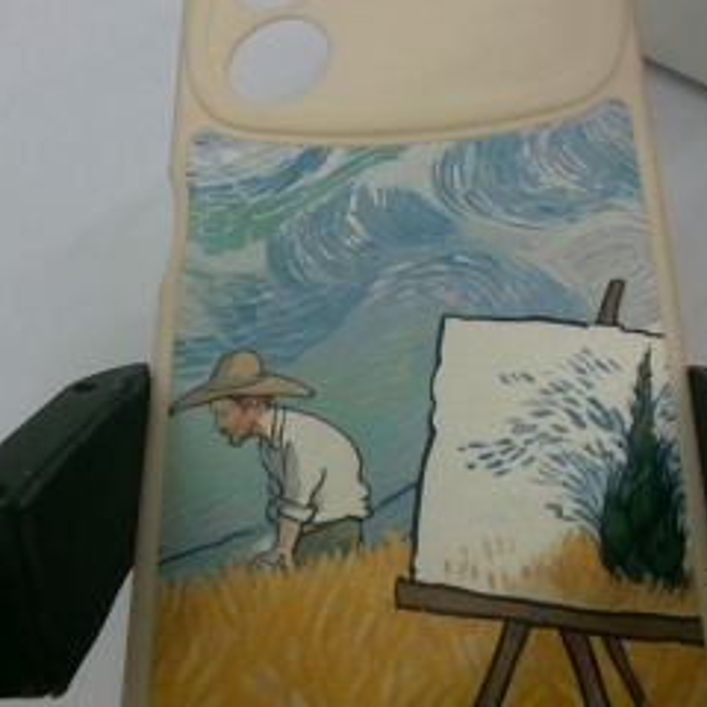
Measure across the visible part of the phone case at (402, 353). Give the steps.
Physical size ≈ 6.8 cm
Edges: (157, 353), (679, 353)
Apparent size = 679 - 157 = 522 px
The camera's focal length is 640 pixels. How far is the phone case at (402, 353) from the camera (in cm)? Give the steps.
Depth = focal length * physical size / apparent size = 640 * 6.8 / 522 = 8.3 cm
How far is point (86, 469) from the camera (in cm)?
7.0
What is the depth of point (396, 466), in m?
0.079
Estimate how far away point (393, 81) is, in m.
0.095
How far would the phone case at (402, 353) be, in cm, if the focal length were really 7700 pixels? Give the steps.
Depth = focal length * physical size / apparent size = 7700 * 6.8 / 522 = 100.3 cm
